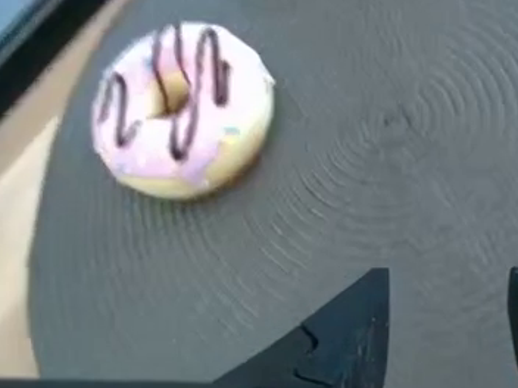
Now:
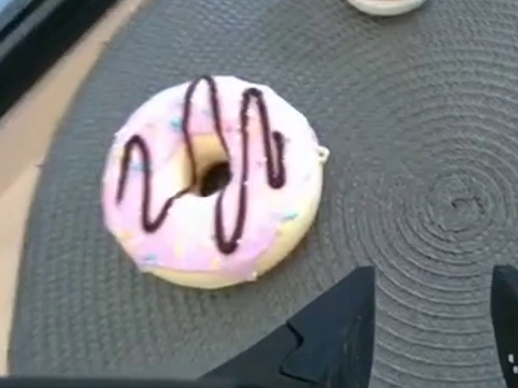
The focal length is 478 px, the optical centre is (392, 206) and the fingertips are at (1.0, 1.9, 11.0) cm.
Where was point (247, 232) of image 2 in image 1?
[197, 143]
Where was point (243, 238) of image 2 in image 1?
[193, 148]
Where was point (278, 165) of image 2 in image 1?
[223, 88]
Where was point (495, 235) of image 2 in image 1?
[420, 146]
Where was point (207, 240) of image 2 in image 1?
[164, 151]
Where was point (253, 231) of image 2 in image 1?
[202, 142]
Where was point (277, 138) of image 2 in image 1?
[224, 67]
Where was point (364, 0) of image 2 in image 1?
out of view
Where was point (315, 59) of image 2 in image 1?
[278, 11]
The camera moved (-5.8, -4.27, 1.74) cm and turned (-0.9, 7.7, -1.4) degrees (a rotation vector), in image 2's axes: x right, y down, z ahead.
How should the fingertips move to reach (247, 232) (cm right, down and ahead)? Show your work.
Same point in image 1: (197, 143)
Lens distortion: small
With the camera's turn undone = (197, 143) rotated by (0.9, -7.7, 1.4) degrees = (118, 125)
Shift in x = 118 − 247 = -129 px
Pixels from centre = 118 − 392 = -274 px
Depth = (focal length × move right − pixels from centre × move ahead) ÷ shift = (478 × (-5.8) − (-274) × 1.74) ÷ (-129) = (-2772.4 − (-476.76)) ÷ (-129) = -2295.64 ÷ (-129) = 17.8 cm
Right of the camera = (x − centre x) × depth ÷ focal length = (247 − 392) × 17.8 ÷ 478 = -5.4 cm
Down from the camera = (y − centre y) × depth ÷ focal length = (232 − 206) × 17.8 ÷ 478 = 1.0 cm
From the fingertips = (right, down, depth) − fingertips = (-5.4, 1.0, 17.8) − (1.0, 1.9, 11.0) = (-6.4, -0.9, 6.8) cm
Between the fingers? no
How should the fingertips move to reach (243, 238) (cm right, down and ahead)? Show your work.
Same point in image 1: (193, 148)
Lens distortion: small
With the camera's turn undone = (193, 148) rotated by (0.9, -7.7, 1.4) degrees = (114, 130)
Shift in x = 114 − 243 = -129 px
Pixels from centre = 114 − 392 = -278 px
Depth = (focal length × move right − pixels from centre × move ahead) ÷ shift = (478 × (-5.8) − (-278) × 1.74) ÷ (-129) = (-2772.4 − (-483.72)) ÷ (-129) = -2288.68 ÷ (-129) = 17.7 cm
Right of the camera = (x − centre x) × depth ÷ focal length = (243 − 392) × 17.7 ÷ 478 = -5.5 cm
Down from the camera = (y − centre y) × depth ÷ focal length = (238 − 206) × 17.7 ÷ 478 = 1.2 cm
From the fingertips = (right, down, depth) − fingertips = (-5.5, 1.2, 17.7) − (1.0, 1.9, 11.0) = (-6.5, -0.7, 6.7) cm
Between the fingers? no
